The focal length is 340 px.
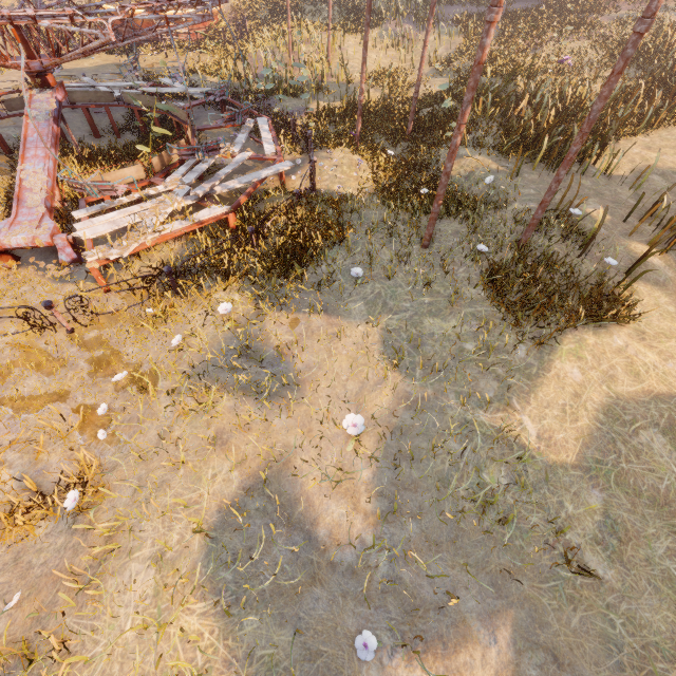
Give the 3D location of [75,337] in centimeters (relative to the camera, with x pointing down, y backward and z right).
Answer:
(-1, -630, -489)

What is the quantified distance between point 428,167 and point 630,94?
1045 centimetres

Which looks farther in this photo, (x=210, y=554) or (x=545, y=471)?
(x=545, y=471)

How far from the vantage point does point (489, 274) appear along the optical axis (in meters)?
6.63

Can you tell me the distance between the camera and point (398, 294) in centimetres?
668

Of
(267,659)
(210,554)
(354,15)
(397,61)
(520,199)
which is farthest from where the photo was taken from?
(354,15)

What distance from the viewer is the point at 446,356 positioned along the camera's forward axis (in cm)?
582

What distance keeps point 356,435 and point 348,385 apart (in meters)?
0.90

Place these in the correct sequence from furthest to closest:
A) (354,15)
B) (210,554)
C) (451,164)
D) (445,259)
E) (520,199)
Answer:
(354,15), (520,199), (445,259), (451,164), (210,554)

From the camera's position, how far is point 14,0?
28.6 metres

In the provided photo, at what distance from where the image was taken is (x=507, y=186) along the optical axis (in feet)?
31.8

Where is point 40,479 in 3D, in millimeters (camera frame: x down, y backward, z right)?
(2032, -4871, -4285)

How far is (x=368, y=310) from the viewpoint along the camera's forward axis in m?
6.50

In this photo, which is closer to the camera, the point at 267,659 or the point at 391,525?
the point at 267,659

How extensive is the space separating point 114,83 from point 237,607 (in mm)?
17739

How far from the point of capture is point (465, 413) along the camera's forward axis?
5258 millimetres

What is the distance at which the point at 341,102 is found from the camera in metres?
15.3

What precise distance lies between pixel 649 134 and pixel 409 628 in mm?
17234

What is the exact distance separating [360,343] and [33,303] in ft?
21.6

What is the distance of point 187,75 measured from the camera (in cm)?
1709

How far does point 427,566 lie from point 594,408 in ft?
11.5

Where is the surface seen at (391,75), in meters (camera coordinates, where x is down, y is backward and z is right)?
(-14.63, -18.84, 2.97)

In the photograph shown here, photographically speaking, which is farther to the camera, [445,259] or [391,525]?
[445,259]
